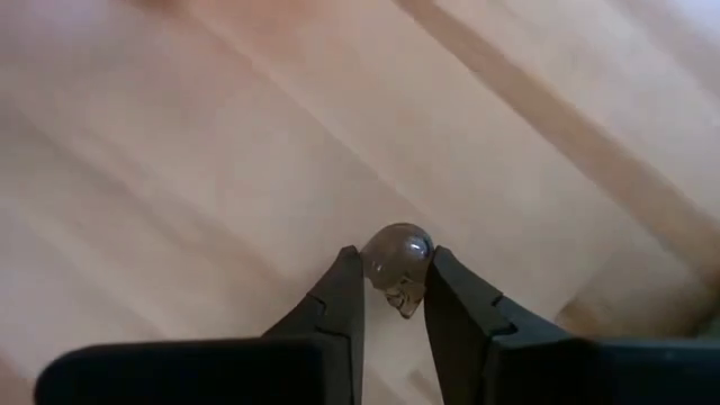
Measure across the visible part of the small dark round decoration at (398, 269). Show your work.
Actual size ≈ 2.1 cm
Endpoints: (378, 290), (429, 239)
Size in the image = √((429 - 378)² + (290 - 239)²) = 72 px
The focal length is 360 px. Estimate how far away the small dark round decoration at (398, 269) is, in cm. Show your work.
Depth = focal length · actual size / size in the image = 360 · 2.1 / 72 = 10.5 cm
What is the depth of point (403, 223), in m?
0.12
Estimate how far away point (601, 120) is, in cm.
11.4
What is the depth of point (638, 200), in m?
0.12
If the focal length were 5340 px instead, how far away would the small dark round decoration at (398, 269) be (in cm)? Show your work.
Depth = focal length · actual size / size in the image = 5340 · 2.1 / 72 = 155.8 cm
